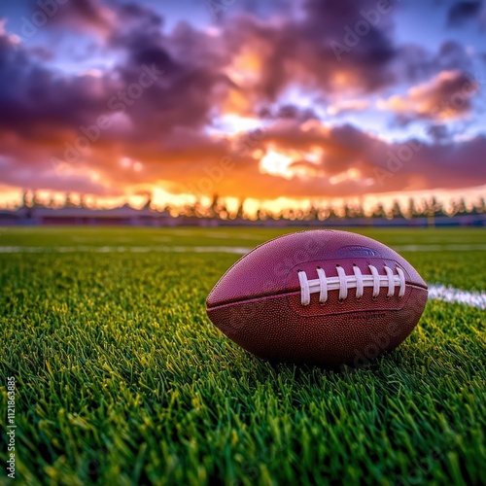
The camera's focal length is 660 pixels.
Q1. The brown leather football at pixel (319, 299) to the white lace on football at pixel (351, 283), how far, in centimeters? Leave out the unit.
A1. 4.2

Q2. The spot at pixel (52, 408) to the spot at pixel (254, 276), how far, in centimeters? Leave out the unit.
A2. 27.8

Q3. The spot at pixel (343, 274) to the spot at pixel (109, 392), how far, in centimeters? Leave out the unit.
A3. 29.1

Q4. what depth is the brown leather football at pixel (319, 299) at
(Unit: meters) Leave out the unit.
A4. 0.756

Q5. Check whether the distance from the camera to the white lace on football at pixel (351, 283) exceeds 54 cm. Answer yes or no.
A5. yes

